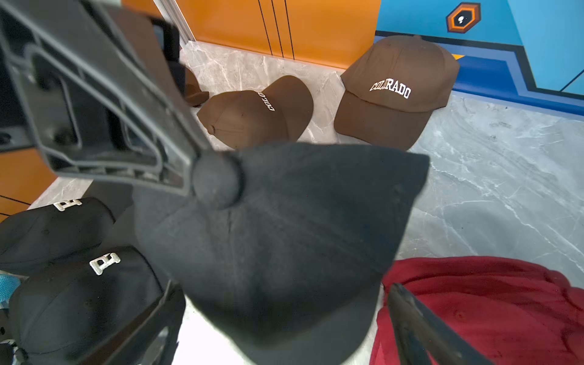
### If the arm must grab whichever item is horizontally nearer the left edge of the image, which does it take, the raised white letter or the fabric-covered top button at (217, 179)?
the raised white letter

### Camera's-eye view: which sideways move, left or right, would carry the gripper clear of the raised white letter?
right

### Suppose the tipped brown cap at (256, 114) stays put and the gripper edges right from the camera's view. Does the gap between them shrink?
no

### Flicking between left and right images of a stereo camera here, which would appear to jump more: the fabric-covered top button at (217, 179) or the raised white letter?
the fabric-covered top button

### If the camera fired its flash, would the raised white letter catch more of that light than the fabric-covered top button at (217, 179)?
no

